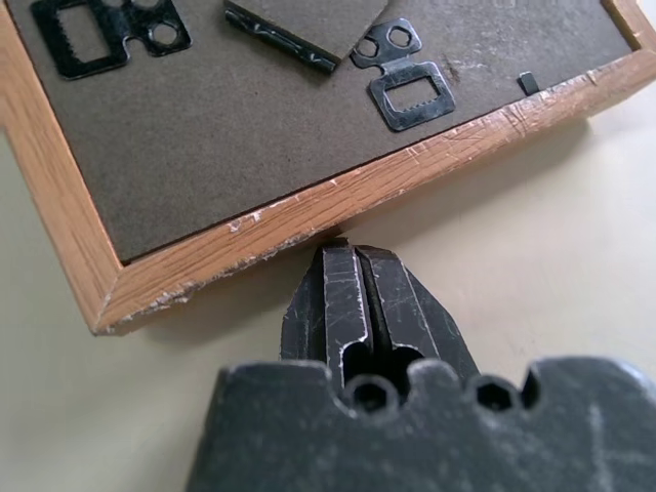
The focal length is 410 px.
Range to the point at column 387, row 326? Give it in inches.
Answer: about 2.6 inches
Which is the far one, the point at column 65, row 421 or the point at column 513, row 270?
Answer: the point at column 513, row 270
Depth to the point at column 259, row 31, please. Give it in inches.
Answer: about 4.0 inches
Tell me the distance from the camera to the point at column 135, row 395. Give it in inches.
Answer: about 3.9 inches
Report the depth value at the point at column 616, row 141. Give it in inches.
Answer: about 5.6 inches
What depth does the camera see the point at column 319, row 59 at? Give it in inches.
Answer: about 4.0 inches
